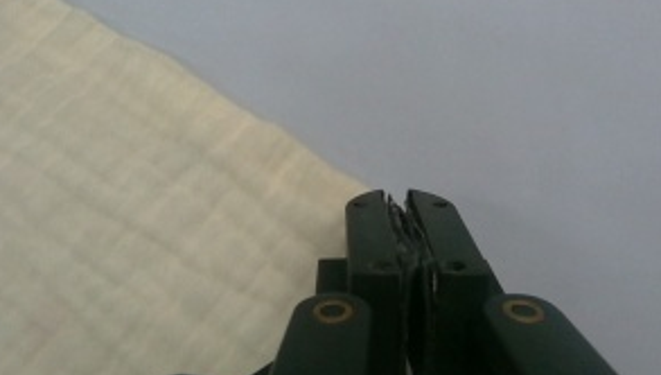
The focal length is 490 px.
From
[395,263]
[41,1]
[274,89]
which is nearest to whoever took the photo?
[395,263]

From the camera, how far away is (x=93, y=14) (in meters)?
0.159

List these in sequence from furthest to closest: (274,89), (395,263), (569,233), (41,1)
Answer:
(41,1) > (274,89) > (569,233) > (395,263)

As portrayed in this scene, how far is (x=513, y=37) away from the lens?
14.0 cm

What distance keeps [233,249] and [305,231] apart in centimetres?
1.5

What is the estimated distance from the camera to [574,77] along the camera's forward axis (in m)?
0.132

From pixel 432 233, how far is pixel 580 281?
1.95 inches

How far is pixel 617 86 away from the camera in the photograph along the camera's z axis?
12.9 centimetres

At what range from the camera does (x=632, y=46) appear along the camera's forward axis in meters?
0.135

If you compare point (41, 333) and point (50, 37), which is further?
point (50, 37)

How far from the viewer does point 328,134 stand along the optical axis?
0.430ft

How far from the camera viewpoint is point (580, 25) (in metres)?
0.139

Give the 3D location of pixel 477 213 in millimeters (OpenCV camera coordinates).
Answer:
(36, 6, 118)

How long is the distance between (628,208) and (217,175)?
10.2 centimetres

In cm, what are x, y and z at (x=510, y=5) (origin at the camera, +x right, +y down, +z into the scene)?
(5.4, -5.4, 14.5)

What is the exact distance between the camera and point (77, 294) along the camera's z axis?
0.118 m

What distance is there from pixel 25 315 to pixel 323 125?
86 millimetres

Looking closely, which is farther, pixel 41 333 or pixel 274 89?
pixel 274 89

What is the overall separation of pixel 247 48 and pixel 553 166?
9.2 centimetres

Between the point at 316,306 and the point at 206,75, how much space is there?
0.095 m

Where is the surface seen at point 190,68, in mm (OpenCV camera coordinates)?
(-40, -34, 146)

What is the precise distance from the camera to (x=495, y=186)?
0.120m

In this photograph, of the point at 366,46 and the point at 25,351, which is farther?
the point at 366,46
